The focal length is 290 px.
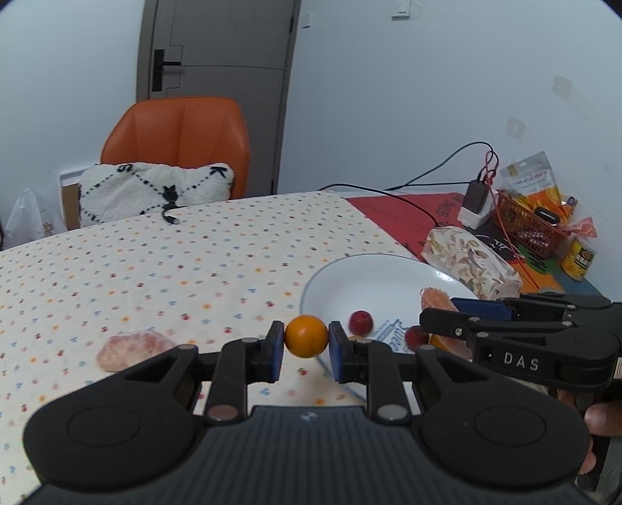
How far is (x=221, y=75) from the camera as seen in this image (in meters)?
1.30

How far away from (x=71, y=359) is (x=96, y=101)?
59.01 inches

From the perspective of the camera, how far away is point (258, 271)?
1.106 feet

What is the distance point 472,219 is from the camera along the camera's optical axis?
0.55 meters

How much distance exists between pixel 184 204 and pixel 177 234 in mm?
376

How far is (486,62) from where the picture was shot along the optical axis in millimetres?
575

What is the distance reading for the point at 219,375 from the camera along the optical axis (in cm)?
7.7

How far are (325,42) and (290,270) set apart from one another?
1363 mm

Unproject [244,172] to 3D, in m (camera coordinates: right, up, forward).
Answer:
(-0.174, 0.240, 0.762)

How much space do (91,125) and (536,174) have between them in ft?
6.04

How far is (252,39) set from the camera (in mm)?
1246

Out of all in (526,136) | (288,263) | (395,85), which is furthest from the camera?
(395,85)

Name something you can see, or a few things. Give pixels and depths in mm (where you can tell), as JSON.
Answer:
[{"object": "can", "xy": [579, 258]}, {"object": "orange basket", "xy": [533, 225], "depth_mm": 509}, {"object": "white plate", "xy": [373, 280], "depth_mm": 320}]

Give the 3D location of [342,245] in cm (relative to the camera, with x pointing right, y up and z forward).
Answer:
(4.9, 2.1, 41.2)

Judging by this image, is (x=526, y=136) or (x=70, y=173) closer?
(x=526, y=136)

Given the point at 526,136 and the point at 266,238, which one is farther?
the point at 526,136

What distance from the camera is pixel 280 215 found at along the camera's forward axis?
1.533 feet

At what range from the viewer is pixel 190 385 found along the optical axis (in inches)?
3.16
